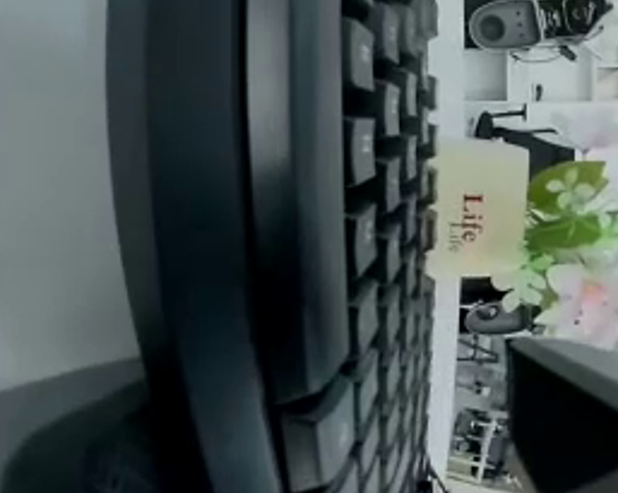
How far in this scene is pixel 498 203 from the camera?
263 mm

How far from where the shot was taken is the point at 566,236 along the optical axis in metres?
0.234

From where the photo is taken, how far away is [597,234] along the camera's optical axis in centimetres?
22.0

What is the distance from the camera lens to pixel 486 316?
7.802ft

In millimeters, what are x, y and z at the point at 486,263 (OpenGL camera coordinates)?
(140, -18, -272)

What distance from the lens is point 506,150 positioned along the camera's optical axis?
0.872ft

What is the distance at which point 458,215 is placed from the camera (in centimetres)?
27.0

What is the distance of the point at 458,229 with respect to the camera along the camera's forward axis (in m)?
0.272

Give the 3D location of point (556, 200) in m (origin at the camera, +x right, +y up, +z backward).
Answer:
(0.194, 0.029, -0.246)

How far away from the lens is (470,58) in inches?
96.98

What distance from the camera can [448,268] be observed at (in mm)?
284
